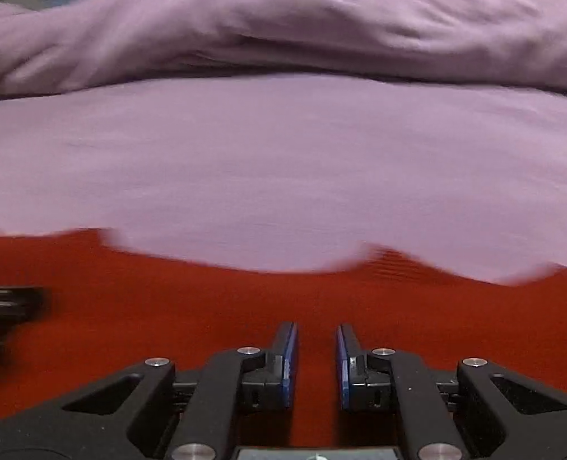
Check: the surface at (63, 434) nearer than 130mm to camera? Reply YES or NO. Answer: YES
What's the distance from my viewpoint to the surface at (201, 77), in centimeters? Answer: Approximately 64.4cm
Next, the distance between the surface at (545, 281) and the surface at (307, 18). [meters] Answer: Approximately 0.530m
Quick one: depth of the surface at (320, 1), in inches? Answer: Approximately 21.8in
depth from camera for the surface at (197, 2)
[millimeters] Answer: Approximately 620mm
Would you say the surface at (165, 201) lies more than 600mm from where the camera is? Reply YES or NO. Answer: NO
